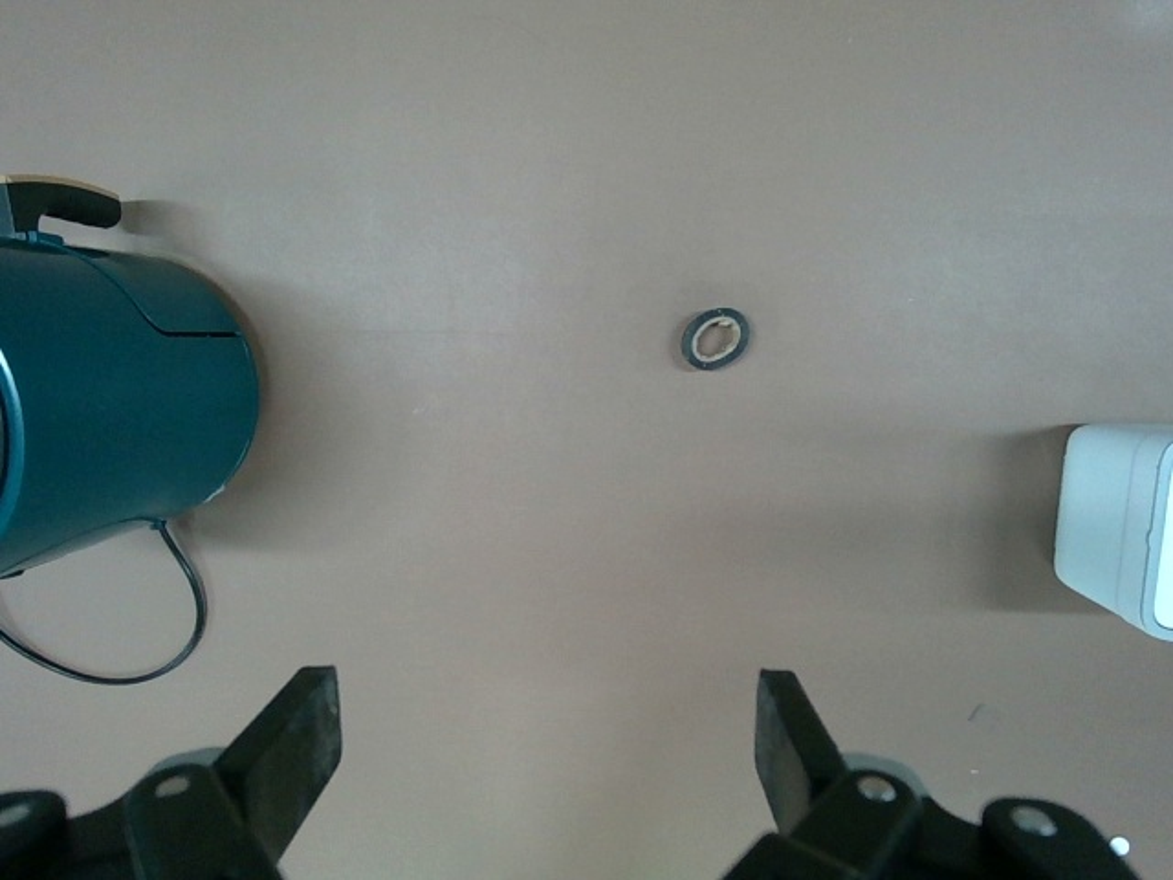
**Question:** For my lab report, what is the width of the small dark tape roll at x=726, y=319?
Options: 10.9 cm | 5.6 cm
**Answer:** 5.6 cm

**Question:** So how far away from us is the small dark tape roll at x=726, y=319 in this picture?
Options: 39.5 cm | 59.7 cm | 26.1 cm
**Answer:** 59.7 cm

